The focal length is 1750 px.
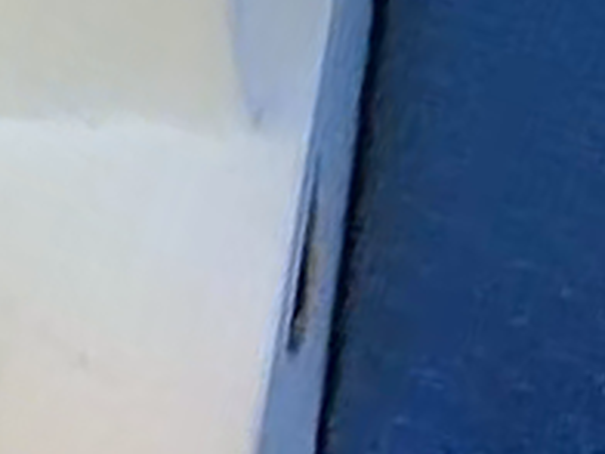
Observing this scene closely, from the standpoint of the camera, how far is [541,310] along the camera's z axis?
1.168 meters

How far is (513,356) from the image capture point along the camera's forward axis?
1150 mm

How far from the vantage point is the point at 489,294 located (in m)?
1.176

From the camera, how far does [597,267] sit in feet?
3.902

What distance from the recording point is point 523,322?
116.1 cm

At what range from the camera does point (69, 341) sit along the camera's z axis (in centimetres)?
79.5

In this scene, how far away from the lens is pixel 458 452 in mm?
1146

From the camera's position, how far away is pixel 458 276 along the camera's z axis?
122.0 cm

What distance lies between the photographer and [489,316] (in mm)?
1160
